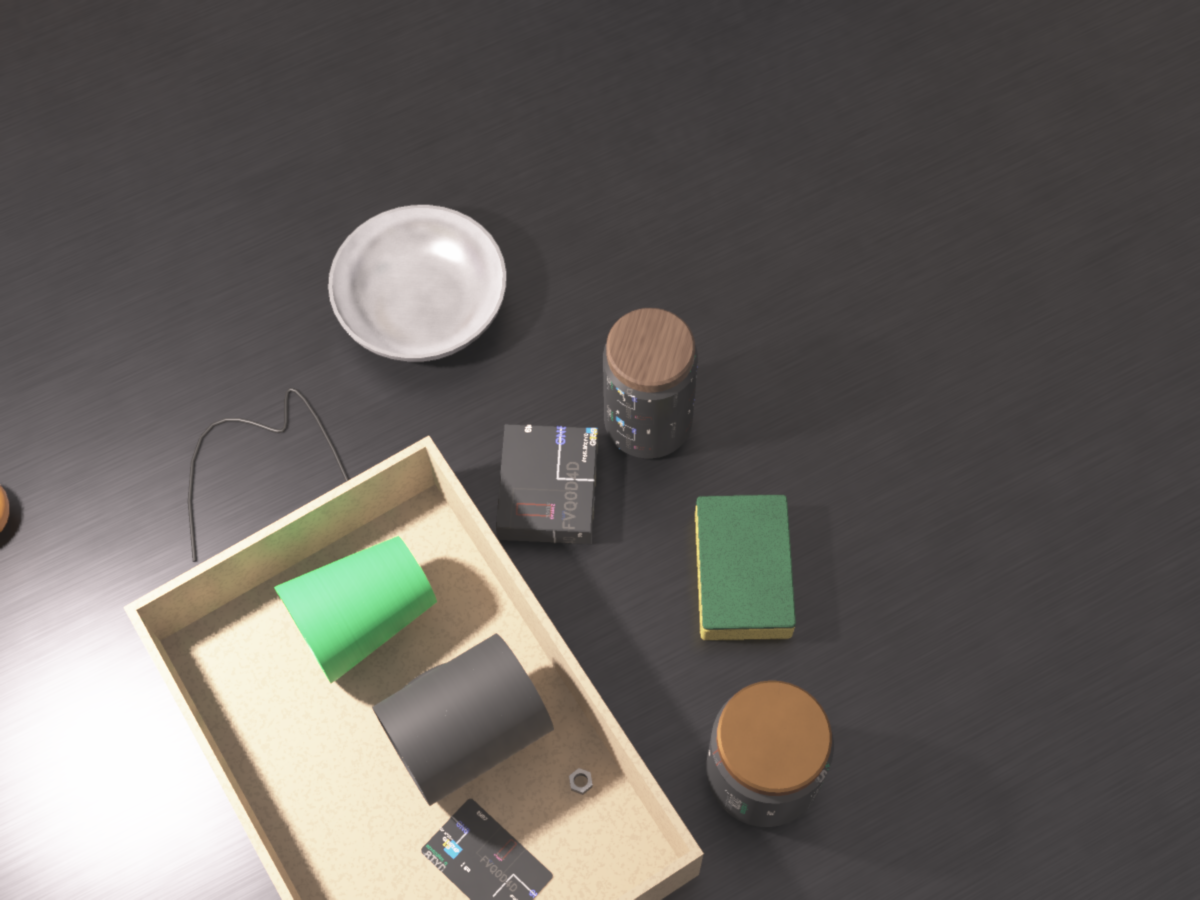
Please verify whether the lens is less than 69 cm from the mug located at (463, 718). (yes/no) no
Please verify whether the lens is less than 300 cm from the box located at (547, 484). (yes/no) yes
Please verify whether the lens is less than 300 cm from the cup located at (357, 604). (yes/no) yes
Please verify whether the lens is less than 70 cm from the spot at (743, 171). (yes/no) no
